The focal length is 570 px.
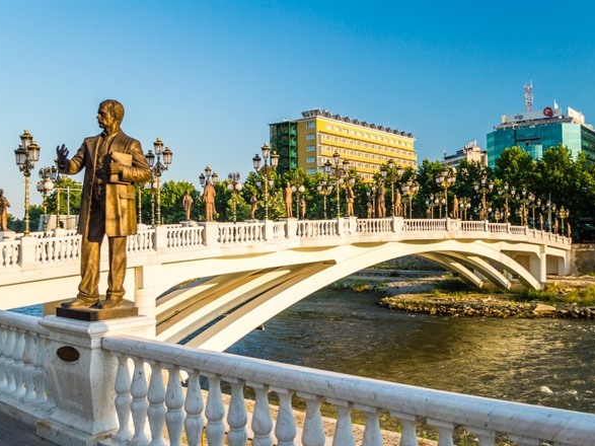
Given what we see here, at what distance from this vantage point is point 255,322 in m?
19.6

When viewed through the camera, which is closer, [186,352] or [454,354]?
[186,352]

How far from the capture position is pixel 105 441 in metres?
4.66

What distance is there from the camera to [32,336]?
5576 mm

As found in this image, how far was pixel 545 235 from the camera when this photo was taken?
48.4m

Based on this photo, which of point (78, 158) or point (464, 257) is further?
point (464, 257)

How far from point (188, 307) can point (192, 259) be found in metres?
3.85

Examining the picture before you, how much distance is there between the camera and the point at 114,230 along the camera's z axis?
516cm

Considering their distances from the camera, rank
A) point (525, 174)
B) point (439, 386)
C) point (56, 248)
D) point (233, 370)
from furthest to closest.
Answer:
point (525, 174), point (439, 386), point (56, 248), point (233, 370)

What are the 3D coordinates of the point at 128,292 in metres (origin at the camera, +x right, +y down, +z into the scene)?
(-4.56, 1.87, 15.53)

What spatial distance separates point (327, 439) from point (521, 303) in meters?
33.8

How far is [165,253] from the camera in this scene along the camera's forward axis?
16.3 m

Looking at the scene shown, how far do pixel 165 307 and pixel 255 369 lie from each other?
15872 millimetres

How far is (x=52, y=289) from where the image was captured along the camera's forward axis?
13604mm

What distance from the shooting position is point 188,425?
4.16 metres

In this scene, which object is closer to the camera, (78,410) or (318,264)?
(78,410)

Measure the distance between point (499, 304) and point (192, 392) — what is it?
3750 centimetres

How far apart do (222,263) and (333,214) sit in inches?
2263

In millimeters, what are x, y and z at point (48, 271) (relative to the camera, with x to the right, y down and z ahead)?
(-5730, 1107, 13252)

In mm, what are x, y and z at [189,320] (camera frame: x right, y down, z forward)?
(-3550, 3203, 18832)

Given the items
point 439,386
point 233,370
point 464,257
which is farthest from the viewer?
point 464,257

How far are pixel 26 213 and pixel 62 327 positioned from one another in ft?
37.2

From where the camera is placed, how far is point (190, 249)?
56.0 feet
